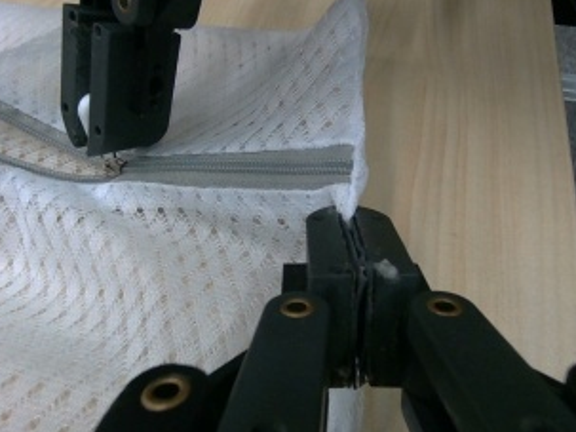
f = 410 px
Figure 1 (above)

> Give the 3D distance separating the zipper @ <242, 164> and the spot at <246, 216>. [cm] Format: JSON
{"estimate_cm": 2.3}
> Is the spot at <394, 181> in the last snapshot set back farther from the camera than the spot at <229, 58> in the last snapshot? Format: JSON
{"estimate": false}
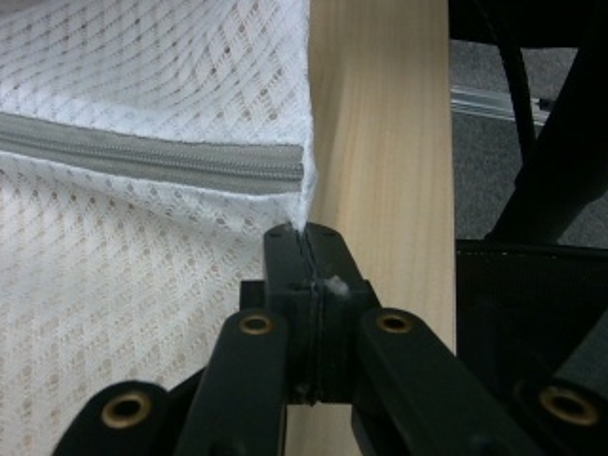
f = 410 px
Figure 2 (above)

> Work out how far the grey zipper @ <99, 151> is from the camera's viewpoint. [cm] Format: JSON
{"estimate_cm": 14.9}
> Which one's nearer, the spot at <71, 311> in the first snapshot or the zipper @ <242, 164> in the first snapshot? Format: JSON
{"estimate": "spot at <71, 311> in the first snapshot"}
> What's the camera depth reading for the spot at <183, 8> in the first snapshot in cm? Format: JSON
{"estimate_cm": 10.5}
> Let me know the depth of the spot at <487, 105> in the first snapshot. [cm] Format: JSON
{"estimate_cm": 15.5}
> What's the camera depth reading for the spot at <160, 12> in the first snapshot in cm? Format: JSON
{"estimate_cm": 10.3}
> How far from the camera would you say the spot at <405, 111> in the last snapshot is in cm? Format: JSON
{"estimate_cm": 16.8}
